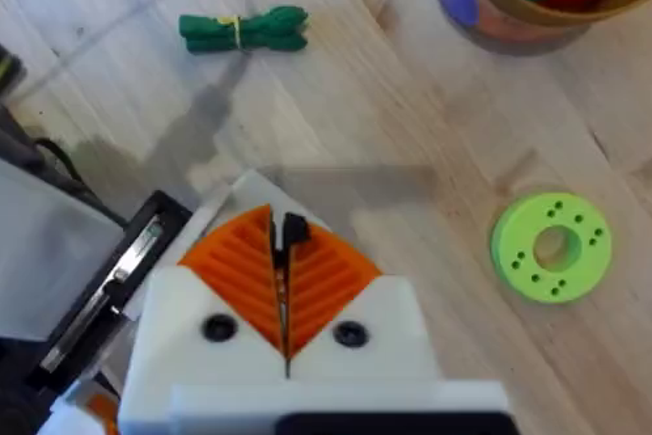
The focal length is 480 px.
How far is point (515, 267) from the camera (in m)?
0.378
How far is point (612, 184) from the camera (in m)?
0.391
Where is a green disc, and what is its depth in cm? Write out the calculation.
Position in the image: (553, 282)
Opposite edges: (491, 248), (610, 248)
Span in the image = 610 - 491 = 119 px
Real span ≈ 9.1 cm
Depth = focal length * real span / span in the image = 480 * 9.1 / 119 = 36.7 cm
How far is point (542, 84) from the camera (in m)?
0.386
